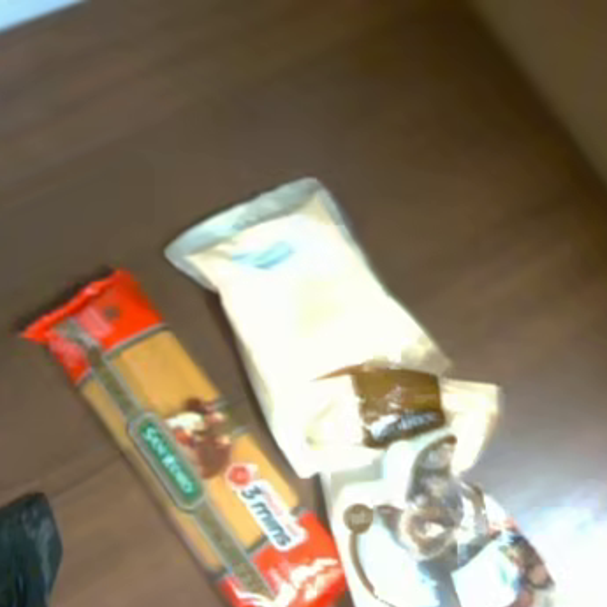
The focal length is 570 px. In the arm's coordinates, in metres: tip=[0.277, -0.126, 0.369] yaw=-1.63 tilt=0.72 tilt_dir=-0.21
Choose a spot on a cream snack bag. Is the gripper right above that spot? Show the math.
Cream snack bag: pixel (319, 319)
Going straight down, the gripper lands at: (280, 490)
Offset right in the picture ≈ 0.027 m
Offset up in the picture ≈ 0.137 m
Picture right, in the arm's axes = (cos(yaw), sin(yaw)) = (cos(-1.63), sin(-1.63)) = (-0.059, -0.998)
Picture up, in the arm's axes = (-sin(yaw), cos(yaw)) = (0.998, -0.059)
Move = offset right * picture right + offset up * picture up = 0.027 * (-0.059, -0.998) + 0.137 * (0.998, -0.059) = (0.135, -0.035) m
New position = tip + move = (0.277, -0.126) + (0.135, -0.035) = (0.412, -0.161) m
Distance to move = sqrt(0.135^2 + (-0.035)^2) = 0.139 m
Lined up (within 0.02 m)? 0.139 >= 0.02, so no
